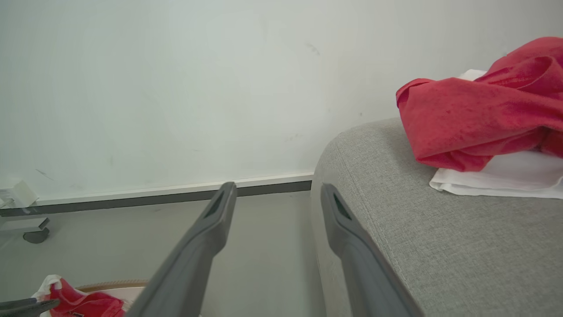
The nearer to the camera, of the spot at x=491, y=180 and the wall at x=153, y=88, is the spot at x=491, y=180.
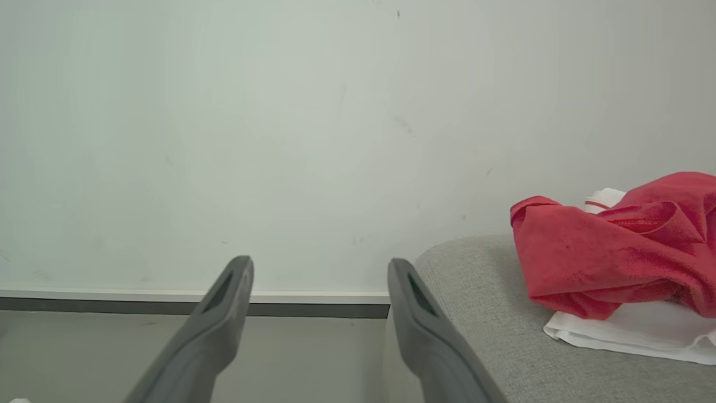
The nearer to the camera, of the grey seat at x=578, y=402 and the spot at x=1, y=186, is the grey seat at x=578, y=402.
